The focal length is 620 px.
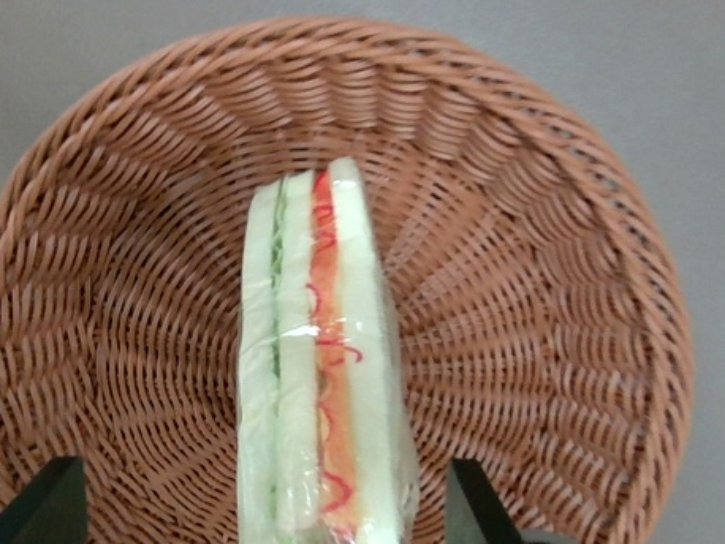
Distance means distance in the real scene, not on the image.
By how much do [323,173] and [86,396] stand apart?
0.158 m

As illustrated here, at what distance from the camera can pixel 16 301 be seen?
0.810 feet

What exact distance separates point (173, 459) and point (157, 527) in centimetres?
3.5

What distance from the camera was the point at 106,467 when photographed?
0.289 meters

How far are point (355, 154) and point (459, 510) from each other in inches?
6.73

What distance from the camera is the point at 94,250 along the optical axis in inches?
10.59

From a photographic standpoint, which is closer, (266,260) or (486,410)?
(266,260)

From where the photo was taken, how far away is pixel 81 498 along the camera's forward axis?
0.143 metres

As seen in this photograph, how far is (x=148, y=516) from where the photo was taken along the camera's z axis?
0.965 feet

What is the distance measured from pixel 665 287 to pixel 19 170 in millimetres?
248

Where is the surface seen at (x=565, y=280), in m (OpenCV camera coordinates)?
(0.086, 0.004, 0.270)

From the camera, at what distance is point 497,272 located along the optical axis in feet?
0.913

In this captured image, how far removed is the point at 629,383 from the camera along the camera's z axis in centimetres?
25.5

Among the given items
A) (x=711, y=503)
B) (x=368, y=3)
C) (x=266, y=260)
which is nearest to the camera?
(x=266, y=260)

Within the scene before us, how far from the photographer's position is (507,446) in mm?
294

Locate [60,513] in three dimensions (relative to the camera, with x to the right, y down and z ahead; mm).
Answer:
(-66, 53, 129)

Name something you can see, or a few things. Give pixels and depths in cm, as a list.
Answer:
- reddish-brown woven basket (122, 168): 24.8 cm
- sandwich (320, 389): 19.5 cm
